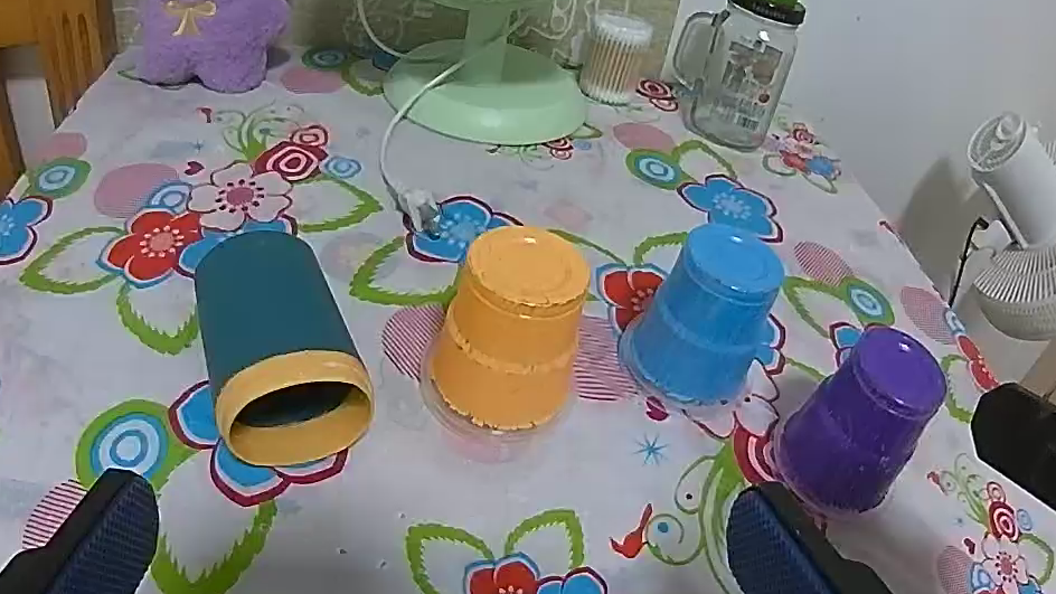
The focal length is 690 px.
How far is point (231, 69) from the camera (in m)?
0.547
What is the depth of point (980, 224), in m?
0.647
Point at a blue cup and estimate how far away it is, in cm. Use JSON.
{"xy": [710, 312], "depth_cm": 30.6}
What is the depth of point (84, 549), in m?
0.085
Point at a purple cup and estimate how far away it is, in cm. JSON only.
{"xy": [864, 418], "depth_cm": 26.2}
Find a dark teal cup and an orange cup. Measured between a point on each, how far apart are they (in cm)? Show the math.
Dark teal cup: pixel (280, 349), depth ~ 27.1 cm
Orange cup: pixel (517, 332), depth ~ 28.0 cm
Difference across the image ~ 9.6 cm
Depth difference = 28.0 - 27.1 = 0.9 cm
Total distance = sqrt(difference across the image**2 + depth difference**2) = sqrt(9.6**2 + 0.9**2) = 9.6 cm
